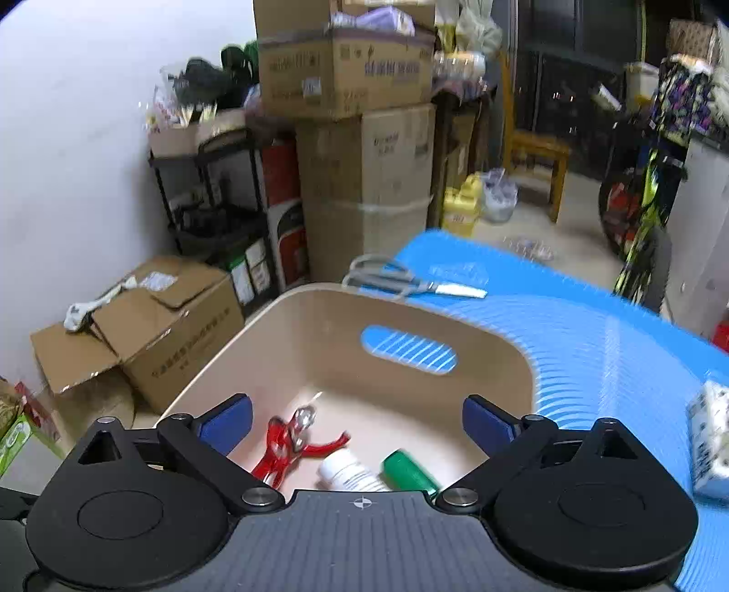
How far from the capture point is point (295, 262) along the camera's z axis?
3.904ft

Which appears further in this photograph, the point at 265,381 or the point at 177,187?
the point at 177,187

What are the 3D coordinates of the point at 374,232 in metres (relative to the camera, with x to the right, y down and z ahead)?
(0.031, -0.261, 0.983)

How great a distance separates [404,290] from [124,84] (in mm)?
1077

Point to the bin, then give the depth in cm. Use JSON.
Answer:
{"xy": [318, 345], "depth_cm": 30.6}

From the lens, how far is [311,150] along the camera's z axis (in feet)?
2.87

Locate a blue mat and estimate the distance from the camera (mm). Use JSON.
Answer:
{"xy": [592, 342], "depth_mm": 380}

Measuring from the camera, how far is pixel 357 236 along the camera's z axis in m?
0.97

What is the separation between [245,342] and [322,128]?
778mm

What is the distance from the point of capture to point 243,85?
856mm

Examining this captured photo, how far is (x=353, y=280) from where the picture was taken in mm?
474

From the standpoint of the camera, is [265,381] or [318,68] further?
[318,68]

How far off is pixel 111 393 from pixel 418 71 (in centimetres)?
125.4

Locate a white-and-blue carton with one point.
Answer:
(711, 441)

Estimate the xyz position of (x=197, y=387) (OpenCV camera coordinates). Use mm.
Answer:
(-110, 45, 203)

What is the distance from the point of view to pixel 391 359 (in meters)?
0.29

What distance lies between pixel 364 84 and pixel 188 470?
85.8 cm

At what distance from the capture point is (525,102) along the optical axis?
7.126 ft

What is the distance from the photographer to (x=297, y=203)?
3.458 ft

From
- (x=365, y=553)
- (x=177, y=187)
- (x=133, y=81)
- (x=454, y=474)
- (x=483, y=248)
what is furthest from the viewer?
(x=177, y=187)
